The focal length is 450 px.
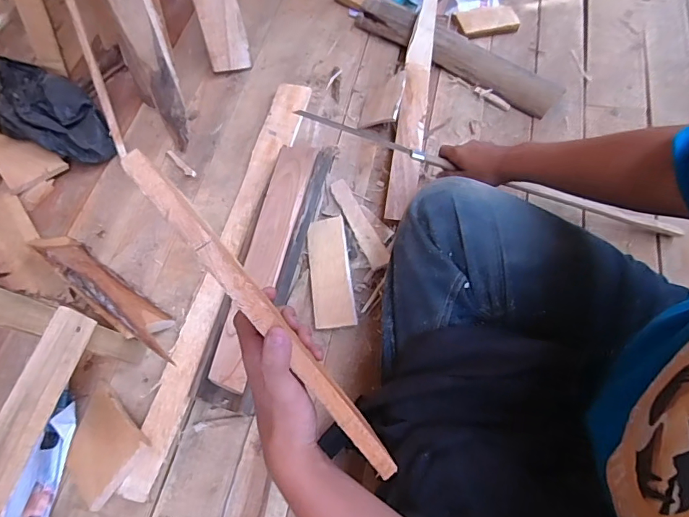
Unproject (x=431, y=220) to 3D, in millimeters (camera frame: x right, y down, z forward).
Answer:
(101, -44, 523)

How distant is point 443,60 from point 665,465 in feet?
2.57

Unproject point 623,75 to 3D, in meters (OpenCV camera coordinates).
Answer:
(0.534, -0.350, 0.858)

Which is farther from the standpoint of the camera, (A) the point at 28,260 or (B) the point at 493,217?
(A) the point at 28,260

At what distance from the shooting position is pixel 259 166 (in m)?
0.78

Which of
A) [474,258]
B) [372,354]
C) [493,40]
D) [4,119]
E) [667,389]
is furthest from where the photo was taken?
[493,40]

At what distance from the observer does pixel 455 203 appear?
513 mm

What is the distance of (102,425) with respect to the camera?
1.959ft

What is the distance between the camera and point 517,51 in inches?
35.91

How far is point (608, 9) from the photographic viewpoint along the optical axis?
0.94 m

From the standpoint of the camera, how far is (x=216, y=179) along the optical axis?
0.79 metres

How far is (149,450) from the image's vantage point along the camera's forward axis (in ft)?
1.86

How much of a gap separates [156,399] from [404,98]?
2.041 feet

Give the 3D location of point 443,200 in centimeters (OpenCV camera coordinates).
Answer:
(11.4, -6.7, 52.0)

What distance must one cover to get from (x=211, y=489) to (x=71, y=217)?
1.659ft

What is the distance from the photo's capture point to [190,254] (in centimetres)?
73.5

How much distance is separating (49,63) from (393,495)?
0.96 m

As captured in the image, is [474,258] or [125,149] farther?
[125,149]

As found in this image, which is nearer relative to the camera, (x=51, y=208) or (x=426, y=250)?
(x=426, y=250)

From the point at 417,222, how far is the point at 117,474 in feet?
1.54

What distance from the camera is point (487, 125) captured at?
2.704ft

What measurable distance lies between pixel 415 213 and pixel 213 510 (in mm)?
449

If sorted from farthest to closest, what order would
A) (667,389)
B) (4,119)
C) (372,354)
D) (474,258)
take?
1. (4,119)
2. (372,354)
3. (474,258)
4. (667,389)
